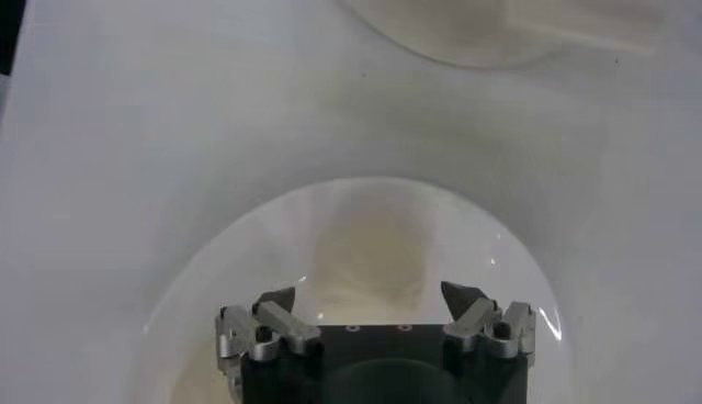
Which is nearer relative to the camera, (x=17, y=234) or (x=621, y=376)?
(x=17, y=234)

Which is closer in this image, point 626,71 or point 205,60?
point 205,60

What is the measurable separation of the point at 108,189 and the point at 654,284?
448 mm

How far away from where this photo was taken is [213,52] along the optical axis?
0.811 ft

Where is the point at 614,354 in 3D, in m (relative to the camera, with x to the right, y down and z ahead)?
(0.230, 0.128, 0.315)

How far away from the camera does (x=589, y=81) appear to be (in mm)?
309

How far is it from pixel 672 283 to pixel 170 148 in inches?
17.23

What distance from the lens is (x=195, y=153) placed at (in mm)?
244

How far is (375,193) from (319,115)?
7.3 cm

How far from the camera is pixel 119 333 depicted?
0.234m

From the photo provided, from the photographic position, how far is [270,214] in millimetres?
227

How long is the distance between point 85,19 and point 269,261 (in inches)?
7.74

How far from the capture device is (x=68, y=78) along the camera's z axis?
0.229m

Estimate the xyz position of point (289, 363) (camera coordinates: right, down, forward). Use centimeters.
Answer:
(-2.6, 6.1, 14.2)

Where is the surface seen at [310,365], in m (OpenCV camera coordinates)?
(-0.017, 0.062, 0.143)

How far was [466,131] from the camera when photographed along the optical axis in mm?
285

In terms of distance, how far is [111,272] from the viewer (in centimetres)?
23.3

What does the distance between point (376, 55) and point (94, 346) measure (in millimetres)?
278

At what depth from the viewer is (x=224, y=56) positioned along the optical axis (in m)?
0.248

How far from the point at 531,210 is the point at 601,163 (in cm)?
8.1

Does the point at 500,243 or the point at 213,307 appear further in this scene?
the point at 500,243
